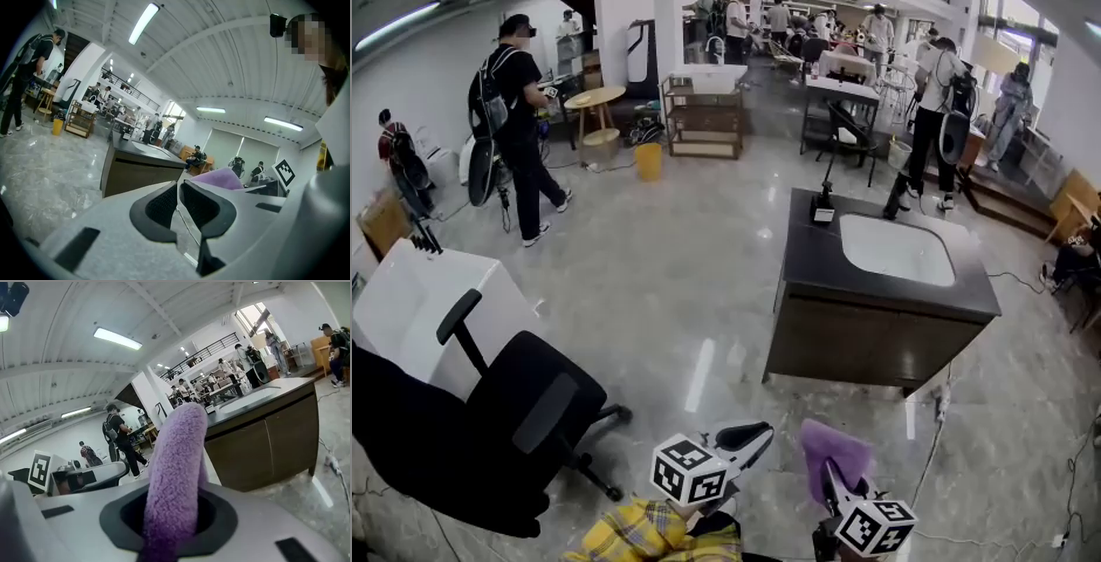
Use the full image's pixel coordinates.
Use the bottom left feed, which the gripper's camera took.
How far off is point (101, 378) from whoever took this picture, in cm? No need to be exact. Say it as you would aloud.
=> Two hundred eighty-seven centimetres.
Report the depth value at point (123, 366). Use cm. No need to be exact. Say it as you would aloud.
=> Two hundred ninety-eight centimetres.
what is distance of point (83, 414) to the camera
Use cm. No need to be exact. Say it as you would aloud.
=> Four hundred centimetres.
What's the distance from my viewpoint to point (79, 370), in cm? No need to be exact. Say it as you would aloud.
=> One hundred eighty centimetres.
